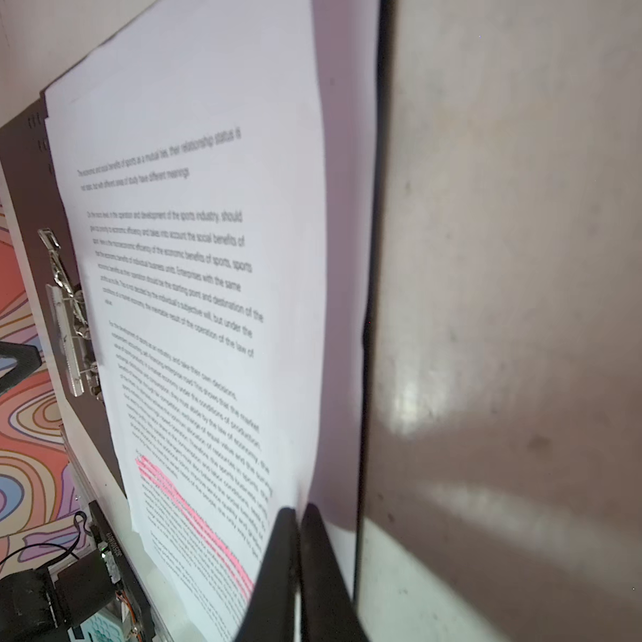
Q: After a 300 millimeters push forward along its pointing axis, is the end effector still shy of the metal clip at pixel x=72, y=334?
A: no
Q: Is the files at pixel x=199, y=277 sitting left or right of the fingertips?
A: left
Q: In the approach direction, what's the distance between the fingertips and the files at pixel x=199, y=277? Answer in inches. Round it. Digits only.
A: 2
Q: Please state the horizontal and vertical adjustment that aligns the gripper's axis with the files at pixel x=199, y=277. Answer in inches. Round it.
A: left: 1, up: 2
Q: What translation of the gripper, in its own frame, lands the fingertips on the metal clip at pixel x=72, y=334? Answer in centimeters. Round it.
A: left: 14, down: 3, forward: 15
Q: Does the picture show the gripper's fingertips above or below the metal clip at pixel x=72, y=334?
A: below
